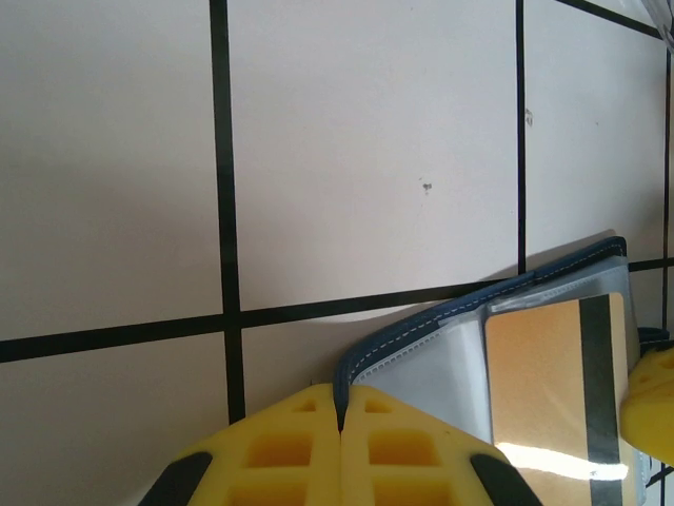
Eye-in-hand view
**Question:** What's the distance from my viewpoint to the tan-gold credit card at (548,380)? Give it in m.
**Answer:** The tan-gold credit card at (548,380) sits about 0.131 metres away.

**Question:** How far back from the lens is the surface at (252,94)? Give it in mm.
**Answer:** It's 95 millimetres away.

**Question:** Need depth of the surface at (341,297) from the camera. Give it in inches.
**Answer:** I'd say 4.3 inches.

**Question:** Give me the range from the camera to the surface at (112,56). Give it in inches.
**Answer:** I'd say 3.2 inches.

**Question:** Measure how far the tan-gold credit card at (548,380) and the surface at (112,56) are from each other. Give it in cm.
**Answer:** They're about 14.5 centimetres apart.

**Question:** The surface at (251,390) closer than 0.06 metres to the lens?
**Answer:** No.

